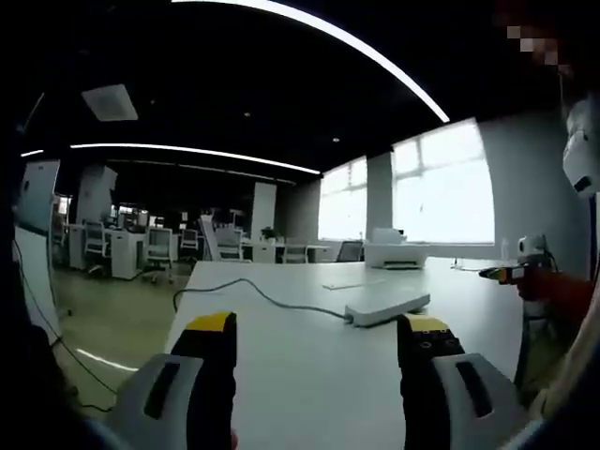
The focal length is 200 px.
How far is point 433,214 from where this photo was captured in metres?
2.584

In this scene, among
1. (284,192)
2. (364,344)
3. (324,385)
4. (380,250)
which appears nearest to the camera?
(324,385)

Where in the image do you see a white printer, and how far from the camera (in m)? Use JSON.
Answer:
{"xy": [394, 253], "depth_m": 1.169}

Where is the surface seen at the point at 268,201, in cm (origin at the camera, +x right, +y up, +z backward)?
(-143.6, 75.3, -612.0)

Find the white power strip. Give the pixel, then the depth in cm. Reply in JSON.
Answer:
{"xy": [387, 310], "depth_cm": 34.2}

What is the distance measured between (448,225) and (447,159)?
996 mm

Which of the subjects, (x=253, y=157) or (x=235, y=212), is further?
(x=235, y=212)

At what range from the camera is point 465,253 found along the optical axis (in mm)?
2048

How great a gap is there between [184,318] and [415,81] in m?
2.523

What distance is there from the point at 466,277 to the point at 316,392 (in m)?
0.936

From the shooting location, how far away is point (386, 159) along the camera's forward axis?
3354 mm

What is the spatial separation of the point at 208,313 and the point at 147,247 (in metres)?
3.216

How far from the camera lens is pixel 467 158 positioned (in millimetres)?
2072

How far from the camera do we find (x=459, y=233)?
2198 mm

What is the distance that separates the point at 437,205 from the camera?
99.56 inches

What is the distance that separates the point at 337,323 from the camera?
0.354m

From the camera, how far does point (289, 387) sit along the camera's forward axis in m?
0.159

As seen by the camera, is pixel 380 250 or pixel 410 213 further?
pixel 410 213

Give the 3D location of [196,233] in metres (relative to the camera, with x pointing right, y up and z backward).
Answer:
(-3.252, -0.253, -4.757)

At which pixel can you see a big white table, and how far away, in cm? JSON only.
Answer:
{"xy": [309, 375], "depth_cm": 18.6}
